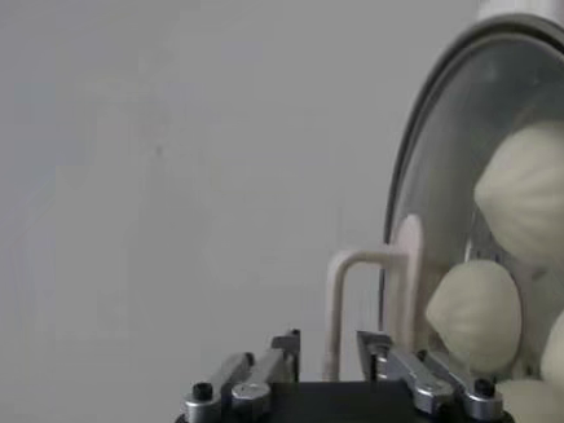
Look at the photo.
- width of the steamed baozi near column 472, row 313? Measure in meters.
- about 0.058 m
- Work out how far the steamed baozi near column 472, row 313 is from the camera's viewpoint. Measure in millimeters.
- about 279 mm
